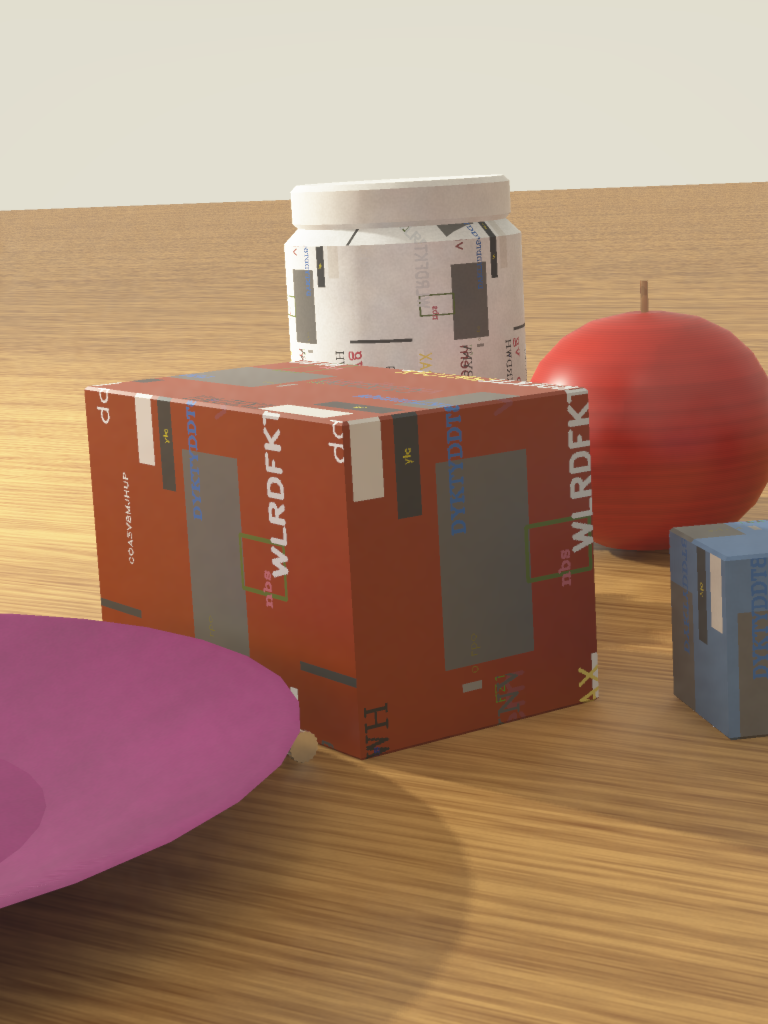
<question>The box at (358, 538) is how far from the camera?</question>
<answer>Roughly 44.5 cm.</answer>
<question>The surface at (618, 428) is how far from the camera?</question>
<answer>Roughly 62.5 cm.</answer>
<question>The surface at (233, 351) is how far from the camera?</question>
<answer>Roughly 142.1 cm.</answer>
<question>The surface at (292, 671) is how far from the camera?</question>
<answer>Roughly 47.1 cm.</answer>
<question>The surface at (213, 383) is how far from the camera?</question>
<answer>Roughly 52.8 cm.</answer>
<question>The surface at (546, 340) is how far from the camera?</question>
<answer>Roughly 138.1 cm.</answer>
